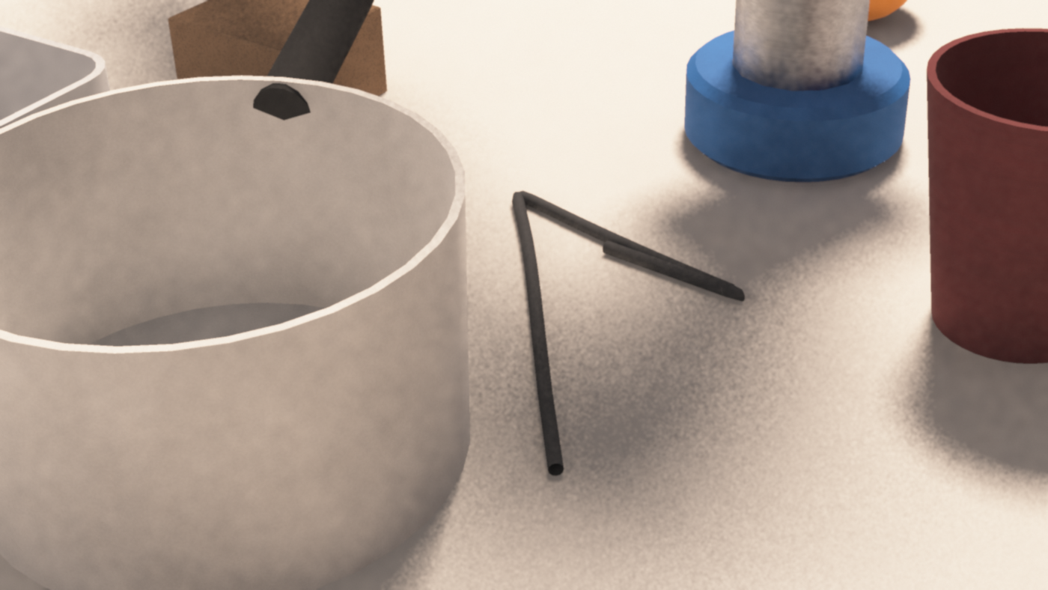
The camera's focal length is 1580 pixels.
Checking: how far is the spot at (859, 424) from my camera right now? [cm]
approximately 53.4 cm

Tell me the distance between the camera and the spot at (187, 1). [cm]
approximately 86.5 cm

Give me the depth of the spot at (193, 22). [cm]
approximately 72.6 cm

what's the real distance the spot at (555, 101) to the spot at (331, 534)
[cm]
approximately 33.4 cm

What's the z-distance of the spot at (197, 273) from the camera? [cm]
approximately 58.9 cm

